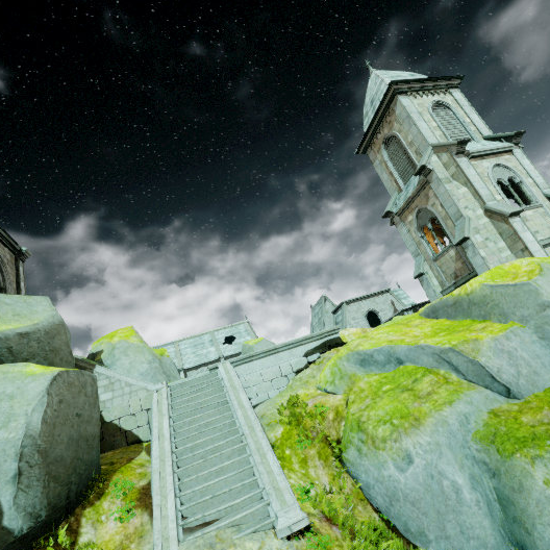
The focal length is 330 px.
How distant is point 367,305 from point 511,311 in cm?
2771

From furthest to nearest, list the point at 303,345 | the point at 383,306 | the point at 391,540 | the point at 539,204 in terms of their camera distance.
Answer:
the point at 383,306, the point at 539,204, the point at 303,345, the point at 391,540

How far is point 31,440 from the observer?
6.92 m

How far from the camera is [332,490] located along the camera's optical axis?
336 inches

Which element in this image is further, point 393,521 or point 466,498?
point 393,521

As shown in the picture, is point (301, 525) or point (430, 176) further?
point (430, 176)

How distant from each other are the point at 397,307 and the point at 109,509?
116 feet

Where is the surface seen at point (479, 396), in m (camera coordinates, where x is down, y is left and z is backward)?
(3.20, -5.38, -8.63)

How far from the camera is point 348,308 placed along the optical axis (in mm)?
37057

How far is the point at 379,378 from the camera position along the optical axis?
1098cm

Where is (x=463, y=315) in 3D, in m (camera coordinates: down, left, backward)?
(1.47, -6.82, -11.98)

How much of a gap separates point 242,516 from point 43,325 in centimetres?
851

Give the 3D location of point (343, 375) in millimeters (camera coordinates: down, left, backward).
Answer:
(3577, -2423, -11692)

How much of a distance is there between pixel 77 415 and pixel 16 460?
1.76m

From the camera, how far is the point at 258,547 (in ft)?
22.0

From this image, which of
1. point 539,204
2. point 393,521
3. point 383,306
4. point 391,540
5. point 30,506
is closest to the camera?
point 30,506

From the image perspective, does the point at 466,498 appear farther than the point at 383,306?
No

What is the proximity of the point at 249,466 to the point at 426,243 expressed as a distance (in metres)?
17.3

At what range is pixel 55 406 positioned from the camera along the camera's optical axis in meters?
7.69

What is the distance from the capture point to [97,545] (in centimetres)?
705

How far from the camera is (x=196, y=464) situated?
29.5 feet

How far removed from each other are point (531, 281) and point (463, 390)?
400 centimetres

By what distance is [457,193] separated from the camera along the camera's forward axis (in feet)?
59.8
